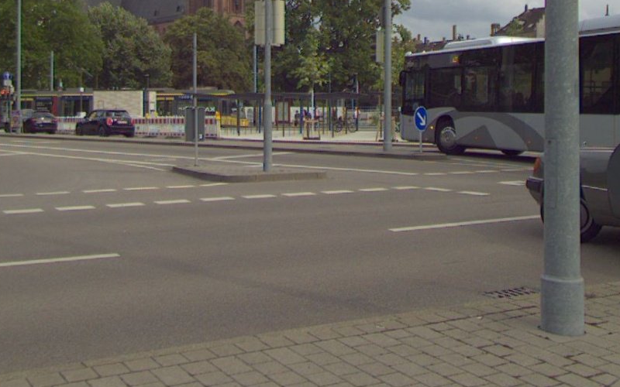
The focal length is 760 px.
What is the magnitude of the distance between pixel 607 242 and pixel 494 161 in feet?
30.0

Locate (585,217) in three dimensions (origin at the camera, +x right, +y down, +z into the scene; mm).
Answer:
(2829, 211, 8219)

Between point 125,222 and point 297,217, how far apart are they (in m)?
2.00

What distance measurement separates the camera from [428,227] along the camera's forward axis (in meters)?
8.60

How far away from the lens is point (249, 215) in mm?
9085

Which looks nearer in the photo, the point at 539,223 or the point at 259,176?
the point at 539,223

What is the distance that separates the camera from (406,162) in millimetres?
16257

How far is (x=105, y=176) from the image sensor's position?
14132 millimetres

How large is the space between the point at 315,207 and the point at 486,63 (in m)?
12.1

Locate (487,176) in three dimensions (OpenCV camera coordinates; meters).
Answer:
(3.14, -0.33, 13.93)

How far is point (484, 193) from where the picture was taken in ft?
37.5

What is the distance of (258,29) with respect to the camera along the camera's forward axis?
14.3 m

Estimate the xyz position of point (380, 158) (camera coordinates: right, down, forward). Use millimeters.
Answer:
(1607, -811, 17950)

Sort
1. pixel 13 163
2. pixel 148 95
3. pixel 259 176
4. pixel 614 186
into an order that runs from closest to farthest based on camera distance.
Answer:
pixel 614 186
pixel 259 176
pixel 13 163
pixel 148 95

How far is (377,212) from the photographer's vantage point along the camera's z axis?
965 centimetres

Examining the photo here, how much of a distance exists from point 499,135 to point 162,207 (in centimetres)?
1173

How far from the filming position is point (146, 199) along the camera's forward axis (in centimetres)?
1039

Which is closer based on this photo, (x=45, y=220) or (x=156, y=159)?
(x=45, y=220)

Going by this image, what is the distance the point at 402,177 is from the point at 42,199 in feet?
20.1

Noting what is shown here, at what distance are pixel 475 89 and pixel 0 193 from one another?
565 inches

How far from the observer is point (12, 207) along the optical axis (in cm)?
933

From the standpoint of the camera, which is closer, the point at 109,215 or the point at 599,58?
the point at 109,215

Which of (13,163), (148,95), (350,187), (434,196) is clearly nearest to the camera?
(434,196)
